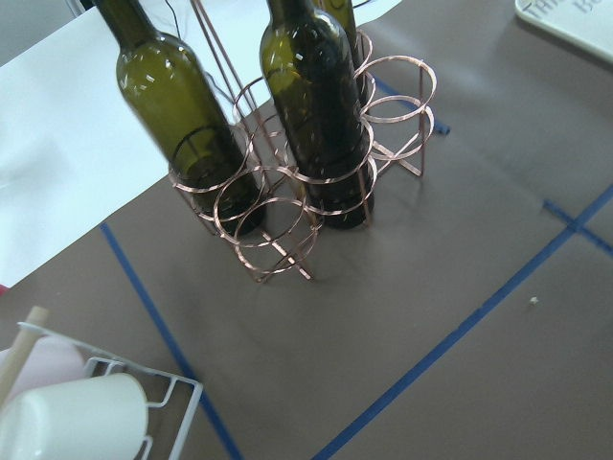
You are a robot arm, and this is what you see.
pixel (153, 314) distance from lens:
49.0 cm
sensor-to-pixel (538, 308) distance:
40.8 cm
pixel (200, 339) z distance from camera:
46.5 cm
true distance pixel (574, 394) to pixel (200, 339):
35.0 cm
